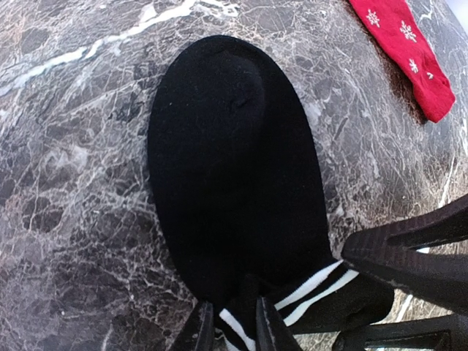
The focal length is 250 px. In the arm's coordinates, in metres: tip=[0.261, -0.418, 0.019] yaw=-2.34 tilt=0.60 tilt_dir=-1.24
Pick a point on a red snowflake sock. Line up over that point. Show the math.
Red snowflake sock: pixel (389, 20)
Going straight down, the gripper lands at: (233, 309)
Offset right in the image: about 0.132 m
Offset up in the image: about 0.181 m
Image right, in the arm's axes = (cos(yaw), sin(yaw)) = (cos(-2.34), sin(-2.34)) = (-0.696, -0.718)
Image up, in the arm's axes = (-sin(yaw), cos(yaw)) = (0.718, -0.696)
Move = offset right * image right + offset up * image up = 0.132 * (-0.696, -0.718) + 0.181 * (0.718, -0.696) = (0.038, -0.221) m
Target = tip + move = (0.261, -0.418) + (0.038, -0.221) = (0.299, -0.639) m
Distance to move = sqrt(0.038^2 + (-0.221)^2) = 0.224 m
Lined up already (within 0.02 m)? 0.224 >= 0.02, so no
